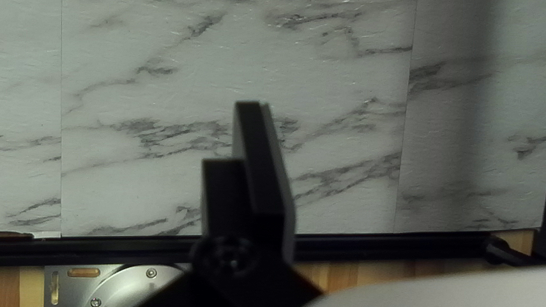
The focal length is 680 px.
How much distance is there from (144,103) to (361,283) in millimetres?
272

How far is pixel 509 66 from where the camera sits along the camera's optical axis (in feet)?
2.190

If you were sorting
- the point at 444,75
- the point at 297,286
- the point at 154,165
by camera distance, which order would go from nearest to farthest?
1. the point at 297,286
2. the point at 154,165
3. the point at 444,75

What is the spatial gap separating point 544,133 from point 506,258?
125mm

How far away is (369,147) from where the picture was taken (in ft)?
2.112

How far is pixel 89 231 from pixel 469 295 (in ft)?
1.763

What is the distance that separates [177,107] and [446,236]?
29.2 cm

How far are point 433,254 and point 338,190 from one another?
0.114m

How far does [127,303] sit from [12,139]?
0.167 meters

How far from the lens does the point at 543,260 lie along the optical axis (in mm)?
770

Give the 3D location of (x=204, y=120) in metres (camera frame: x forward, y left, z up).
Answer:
(0.591, 0.060, 0.029)

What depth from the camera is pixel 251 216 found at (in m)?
0.111

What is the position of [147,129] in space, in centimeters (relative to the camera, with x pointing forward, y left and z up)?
(57.8, 10.8, 2.1)

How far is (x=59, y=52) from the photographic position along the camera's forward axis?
0.540 m

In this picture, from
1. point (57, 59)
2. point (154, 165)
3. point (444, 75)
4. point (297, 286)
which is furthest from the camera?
point (444, 75)

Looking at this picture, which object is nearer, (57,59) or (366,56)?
(57,59)

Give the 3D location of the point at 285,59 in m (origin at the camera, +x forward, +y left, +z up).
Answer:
(0.601, -0.010, 0.083)

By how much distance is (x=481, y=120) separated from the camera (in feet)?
2.204

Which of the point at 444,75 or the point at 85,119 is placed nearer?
the point at 85,119

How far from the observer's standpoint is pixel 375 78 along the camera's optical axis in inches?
24.81

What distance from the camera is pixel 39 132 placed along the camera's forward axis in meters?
0.551

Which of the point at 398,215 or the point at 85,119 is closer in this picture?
the point at 85,119

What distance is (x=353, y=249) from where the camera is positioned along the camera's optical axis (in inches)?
25.72
